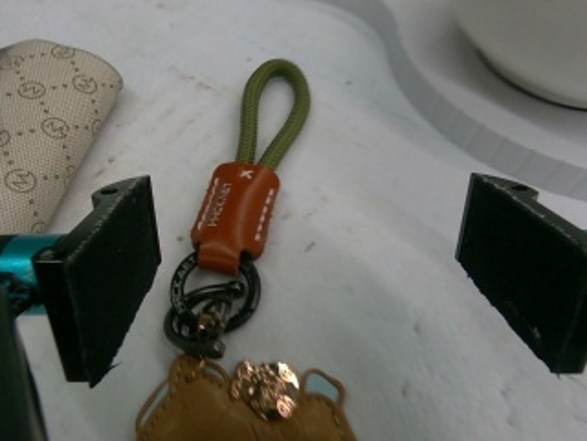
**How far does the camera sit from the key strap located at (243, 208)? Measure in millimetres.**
129 mm.

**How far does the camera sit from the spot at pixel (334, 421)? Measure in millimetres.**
106 mm.

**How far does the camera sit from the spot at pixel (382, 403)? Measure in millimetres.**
111 mm.

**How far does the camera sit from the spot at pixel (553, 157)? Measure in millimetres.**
148 mm.

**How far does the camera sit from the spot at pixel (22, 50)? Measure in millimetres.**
148 mm.

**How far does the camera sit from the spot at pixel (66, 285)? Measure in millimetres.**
63 mm.

